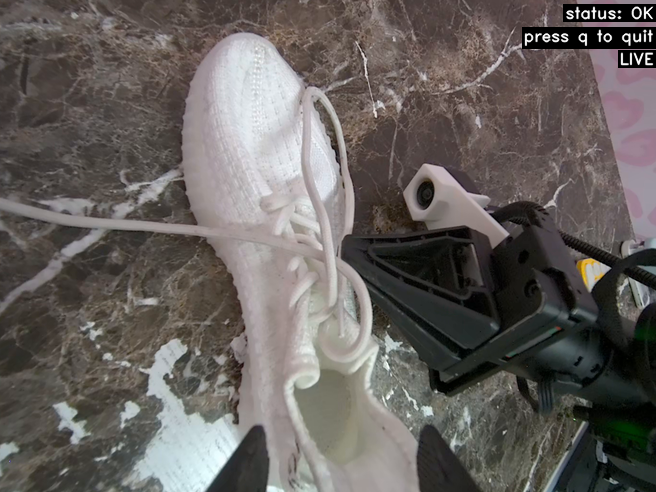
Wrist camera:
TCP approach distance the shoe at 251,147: 12.4 cm
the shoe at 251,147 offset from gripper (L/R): 4.7 cm left
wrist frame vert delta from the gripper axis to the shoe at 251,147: 6.0 cm up
